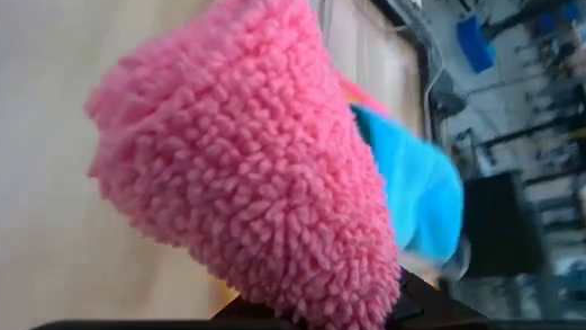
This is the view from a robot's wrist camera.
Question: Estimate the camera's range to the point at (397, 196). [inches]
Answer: Roughly 9 in.

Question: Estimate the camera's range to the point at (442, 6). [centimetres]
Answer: Roughly 382 cm.

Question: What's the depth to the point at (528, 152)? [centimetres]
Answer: Roughly 319 cm.

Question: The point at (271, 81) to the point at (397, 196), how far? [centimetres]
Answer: Roughly 19 cm.

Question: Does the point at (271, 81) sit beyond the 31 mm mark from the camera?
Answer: Yes.

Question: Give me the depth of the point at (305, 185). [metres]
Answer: Roughly 0.07 m.

